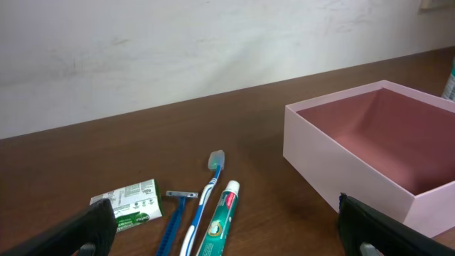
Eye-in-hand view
Which half of the frame is the better place to drop a tool that must not touch the part of the container @ [368, 149], left or right?
A: right
B: left
B: left
If the photo were rotated a quarter turn clockwise, would the container @ [368, 149] end up nearer the top or bottom?
A: bottom
B: top
A: bottom
